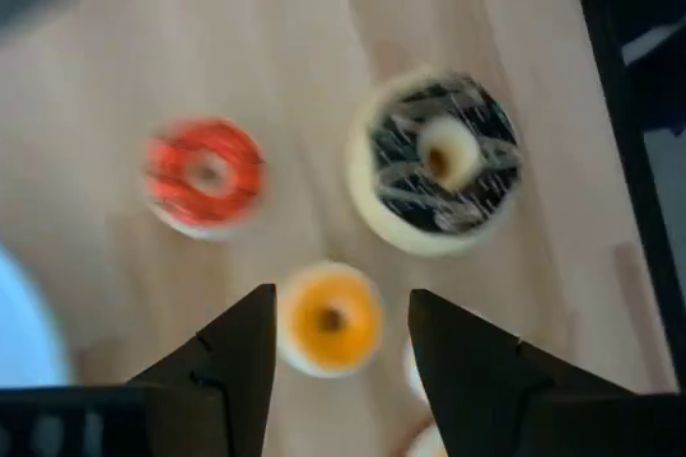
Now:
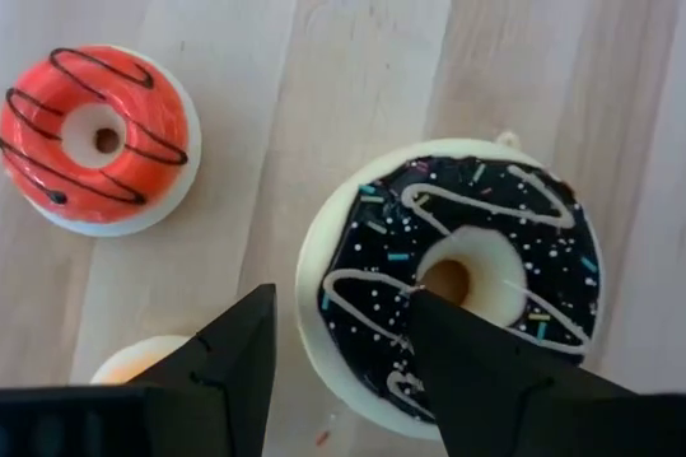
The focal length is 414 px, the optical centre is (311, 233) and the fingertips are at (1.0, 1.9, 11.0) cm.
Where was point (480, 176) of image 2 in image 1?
[419, 90]
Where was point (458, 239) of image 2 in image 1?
[428, 129]
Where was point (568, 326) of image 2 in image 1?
[506, 145]
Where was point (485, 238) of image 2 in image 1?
[441, 122]
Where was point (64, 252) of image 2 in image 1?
[208, 257]
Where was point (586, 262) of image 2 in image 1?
[495, 110]
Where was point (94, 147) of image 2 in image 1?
[204, 178]
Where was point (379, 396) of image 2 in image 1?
[436, 232]
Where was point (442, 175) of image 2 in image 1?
[401, 99]
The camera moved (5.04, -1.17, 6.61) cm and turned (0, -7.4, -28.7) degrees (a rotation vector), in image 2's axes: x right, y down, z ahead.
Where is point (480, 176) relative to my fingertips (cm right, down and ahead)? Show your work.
Match in image 1: (419, 90)
Lens distortion: small
With the camera's turn undone = (419, 90) rotated by (0, 7.4, 28.7) degrees = (536, 169)
Shift in x = 536 − 480 = 56 px
Pixels from centre = 536 − 311 = 225 px
Depth = (focal length × move right − pixels from centre × move ahead) / shift = (414 × 5.04 − 225 × 6.61) / 56 = (2086.56 − 1487.25) / 56 = 599.31 / 56 = 10.7 cm
Right of the camera = (x − centre x) × depth / focal length = (480 − 311) × 10.7 / 414 = 4.4 cm
Down from the camera = (y − centre y) × depth / focal length = (176 − 233) × 10.7 / 414 = -1.5 cm
Offset = (right, down, depth) − fingertips = (4.4, -1.5, 10.7) − (1.0, 1.9, 11.0) = (3.4, -3.4, -0.3) cm
Between the fingers? no
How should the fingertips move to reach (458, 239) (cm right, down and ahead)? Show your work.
Match in image 1: (428, 129)
Lens distortion: small
With the camera's turn undone = (428, 129) rotated by (0, 7.4, 28.7) degrees = (524, 210)
Shift in x = 524 − 458 = 66 px
Pixels from centre = 524 − 311 = 213 px
Depth = (focal length × move right − pixels from centre × move ahead) / shift = (414 × 5.04 − 213 × 6.61) / 66 = (2086.56 − 1407.93) / 66 = 678.63 / 66 = 10.3 cm
Right of the camera = (x − centre x) × depth / focal length = (458 − 311) × 10.3 / 414 = 3.7 cm
Down from the camera = (y − centre y) × depth / focal length = (239 − 233) × 10.3 / 414 = 0.1 cm
Offset = (right, down, depth) − fingertips = (3.7, 0.1, 10.3) − (1.0, 1.9, 11.0) = (2.7, -1.8, -0.7) cm
Between the fingers? no
